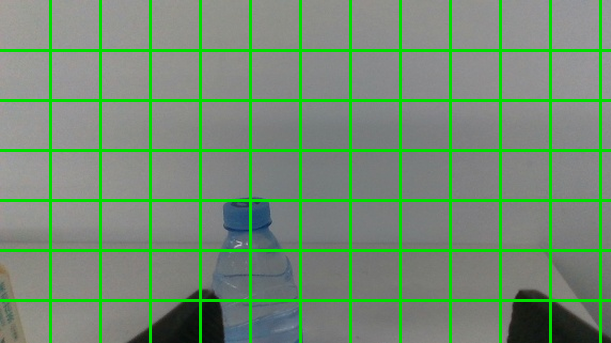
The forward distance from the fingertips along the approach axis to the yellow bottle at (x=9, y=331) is 18.2 centimeters.
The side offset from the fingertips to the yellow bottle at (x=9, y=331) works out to 24.0 centimeters left.
